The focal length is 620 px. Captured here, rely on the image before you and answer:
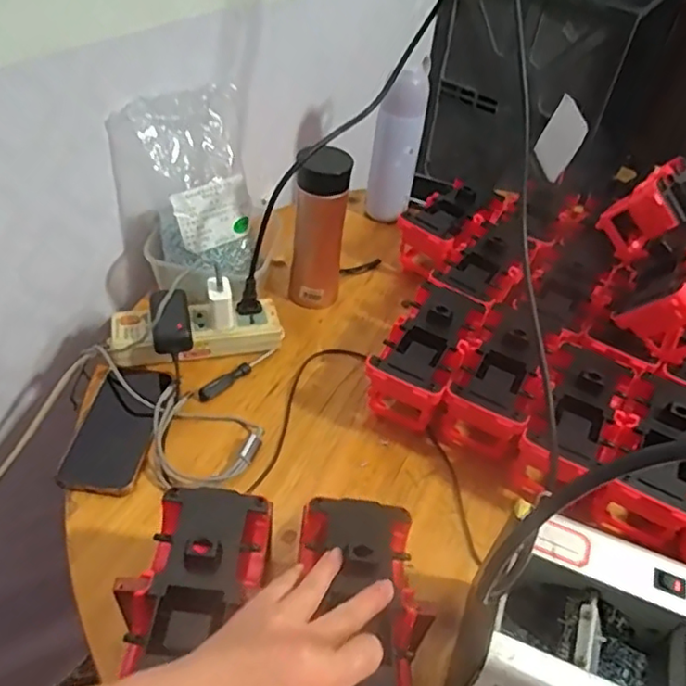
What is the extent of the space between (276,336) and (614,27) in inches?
30.68

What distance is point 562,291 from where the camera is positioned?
0.719 meters

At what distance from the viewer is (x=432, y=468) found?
0.635 m

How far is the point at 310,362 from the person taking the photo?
72.1 centimetres

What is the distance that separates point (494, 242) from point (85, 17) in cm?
50.2

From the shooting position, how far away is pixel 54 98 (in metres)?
0.583

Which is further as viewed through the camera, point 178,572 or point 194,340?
point 194,340

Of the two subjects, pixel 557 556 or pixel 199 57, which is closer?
pixel 557 556

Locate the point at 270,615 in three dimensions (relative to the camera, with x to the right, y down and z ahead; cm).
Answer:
(-4.1, 15.4, 35.1)

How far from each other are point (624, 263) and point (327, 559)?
57.0cm

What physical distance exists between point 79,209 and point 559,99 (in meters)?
0.862

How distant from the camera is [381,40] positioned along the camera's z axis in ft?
3.224

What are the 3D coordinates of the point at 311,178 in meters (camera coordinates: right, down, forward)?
(-0.034, -0.174, 0.656)

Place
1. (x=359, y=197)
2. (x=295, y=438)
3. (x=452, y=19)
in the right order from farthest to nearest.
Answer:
(x=452, y=19)
(x=359, y=197)
(x=295, y=438)

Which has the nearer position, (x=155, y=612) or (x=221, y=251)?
(x=155, y=612)

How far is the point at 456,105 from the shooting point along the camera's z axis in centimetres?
127.2

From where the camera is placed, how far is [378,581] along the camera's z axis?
414mm

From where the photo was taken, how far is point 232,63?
2.523 ft

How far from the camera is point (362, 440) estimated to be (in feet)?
2.140

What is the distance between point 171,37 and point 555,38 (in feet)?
2.299

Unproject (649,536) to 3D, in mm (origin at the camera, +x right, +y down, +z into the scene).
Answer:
(285, 180, 576)

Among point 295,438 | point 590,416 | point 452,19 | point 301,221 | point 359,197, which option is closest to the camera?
point 590,416

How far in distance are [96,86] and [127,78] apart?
0.046 m
